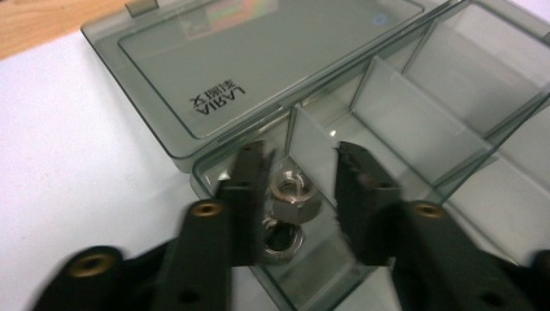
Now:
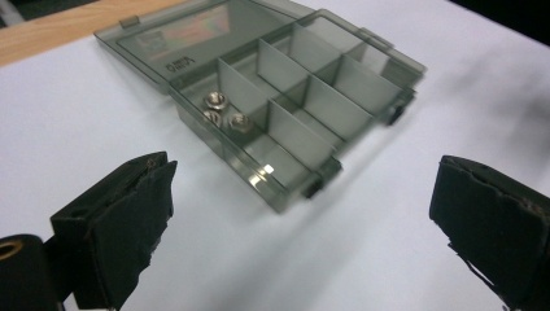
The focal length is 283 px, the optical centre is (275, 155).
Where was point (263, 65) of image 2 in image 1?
[370, 99]
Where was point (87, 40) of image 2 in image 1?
[74, 39]
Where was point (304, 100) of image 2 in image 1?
[448, 181]
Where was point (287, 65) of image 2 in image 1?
[428, 115]
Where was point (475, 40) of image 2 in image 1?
out of view
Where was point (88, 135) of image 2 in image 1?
[50, 237]
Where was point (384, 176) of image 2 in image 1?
out of view
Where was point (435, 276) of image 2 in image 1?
out of view
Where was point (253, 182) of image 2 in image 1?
out of view
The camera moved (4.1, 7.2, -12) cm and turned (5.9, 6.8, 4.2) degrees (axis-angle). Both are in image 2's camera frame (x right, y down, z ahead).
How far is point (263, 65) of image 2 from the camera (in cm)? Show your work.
Match in image 1: (370, 99)
Lens distortion: small
Corrected for the turn = (370, 99) rotated by (-5.9, -6.8, -4.2) degrees = (330, 125)
Disparity in x = 330 - 263 = 67 px
Pixels from centre = 330 - 275 = 55 px
Depth = (focal length × move right - pixels from centre × move ahead) / disparity = (283 × 4.1 - 55 × (-12)) / 67 = (1160.3 - (-660)) / 67 = 1820.3 / 67 = 27.2 cm
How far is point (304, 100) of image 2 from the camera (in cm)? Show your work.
Match in image 1: (448, 181)
Lens distortion: small
Corrected for the turn = (448, 181) rotated by (-5.9, -6.8, -4.2) degrees = (409, 197)
Disparity in x = 409 - 304 = 105 px
Pixels from centre = 409 - 275 = 134 px
Depth = (focal length × move right - pixels from centre × move ahead) / disparity = (283 × 4.1 - 134 × (-12)) / 105 = (1160.3 - (-1608)) / 105 = 2768.3 / 105 = 26.4 cm
